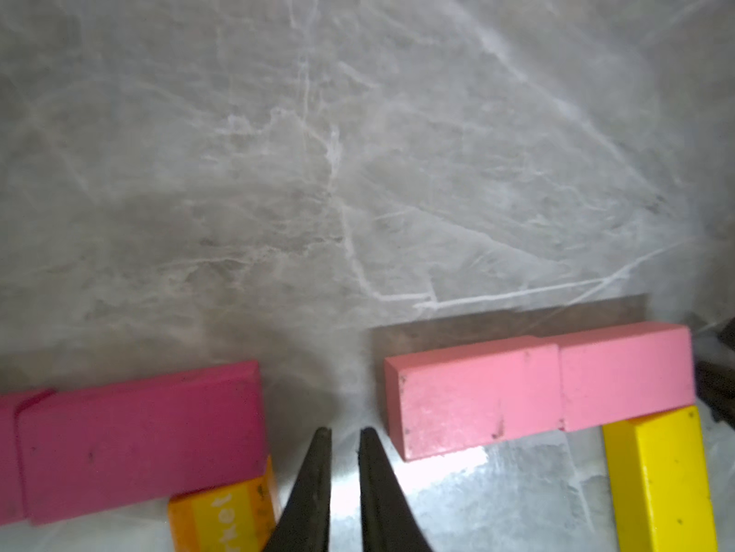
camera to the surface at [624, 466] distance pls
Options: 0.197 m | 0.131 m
0.131 m
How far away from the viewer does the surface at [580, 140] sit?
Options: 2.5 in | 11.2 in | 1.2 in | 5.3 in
5.3 in
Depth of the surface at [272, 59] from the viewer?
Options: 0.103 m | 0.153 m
0.103 m
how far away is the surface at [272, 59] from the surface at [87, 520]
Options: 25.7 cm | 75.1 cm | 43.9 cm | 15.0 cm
15.0 cm
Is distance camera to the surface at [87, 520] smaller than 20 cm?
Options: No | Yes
Yes
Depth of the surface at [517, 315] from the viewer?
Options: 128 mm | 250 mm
128 mm
